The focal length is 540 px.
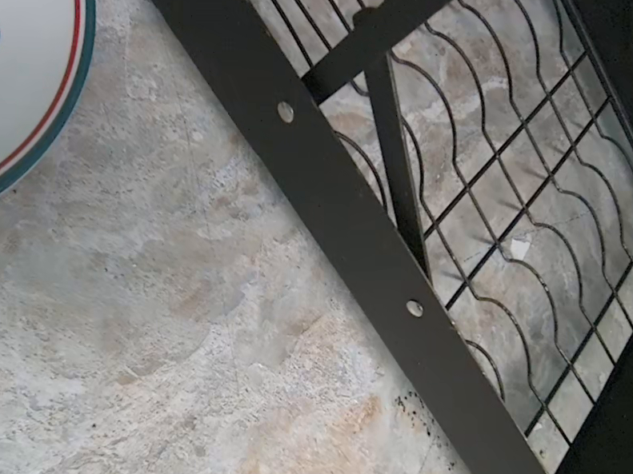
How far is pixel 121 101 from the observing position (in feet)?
0.827

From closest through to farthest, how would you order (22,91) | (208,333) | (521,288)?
(22,91)
(208,333)
(521,288)

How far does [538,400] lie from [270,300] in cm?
17.7

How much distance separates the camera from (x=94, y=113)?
244 millimetres

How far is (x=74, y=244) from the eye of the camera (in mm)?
225

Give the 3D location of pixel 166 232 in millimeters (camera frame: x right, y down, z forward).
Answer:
(-70, 0, 248)

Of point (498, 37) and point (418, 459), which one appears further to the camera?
point (498, 37)

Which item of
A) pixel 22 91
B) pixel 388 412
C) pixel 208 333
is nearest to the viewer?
pixel 22 91

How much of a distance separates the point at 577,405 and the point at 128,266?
1.042 ft

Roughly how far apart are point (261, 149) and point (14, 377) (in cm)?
13.7

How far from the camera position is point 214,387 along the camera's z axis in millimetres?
241

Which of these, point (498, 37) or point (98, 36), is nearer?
point (98, 36)

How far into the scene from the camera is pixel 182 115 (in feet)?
0.874

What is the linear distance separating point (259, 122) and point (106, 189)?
0.072 metres

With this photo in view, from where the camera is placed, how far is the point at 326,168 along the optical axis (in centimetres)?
22.9

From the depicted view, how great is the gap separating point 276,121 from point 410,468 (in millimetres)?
188

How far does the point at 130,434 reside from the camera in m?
0.217

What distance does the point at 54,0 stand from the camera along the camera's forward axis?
0.231 meters

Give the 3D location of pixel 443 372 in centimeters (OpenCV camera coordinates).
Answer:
(5.9, 6.1, 25.0)

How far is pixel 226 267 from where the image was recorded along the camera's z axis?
0.850 ft

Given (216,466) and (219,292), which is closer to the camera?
(216,466)

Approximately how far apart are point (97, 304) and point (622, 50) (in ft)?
1.252

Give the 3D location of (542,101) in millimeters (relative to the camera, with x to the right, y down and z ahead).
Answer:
(153, -82, 398)
